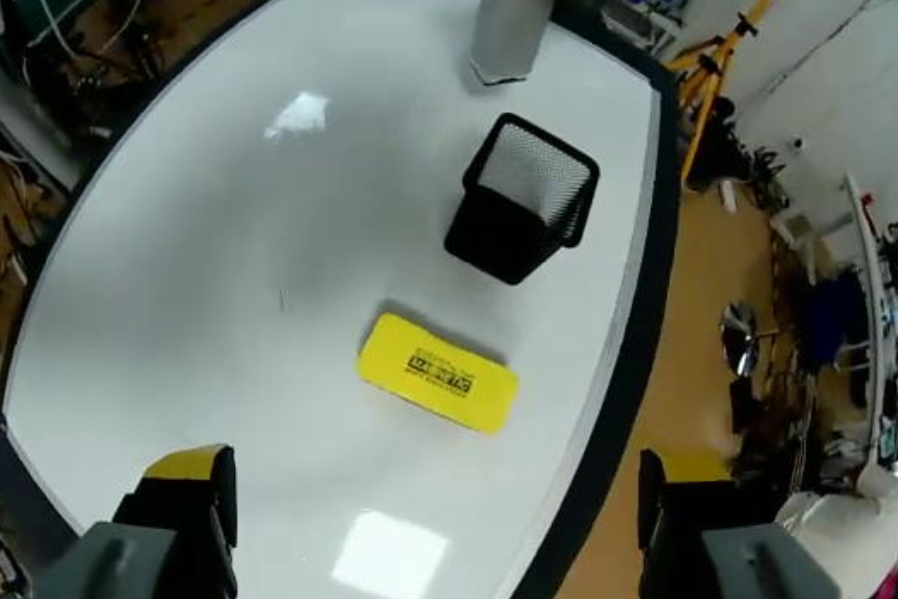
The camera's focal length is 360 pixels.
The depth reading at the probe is 18.5 centimetres.
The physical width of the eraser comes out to 4.8 centimetres.
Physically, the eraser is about 11.0 centimetres in length.
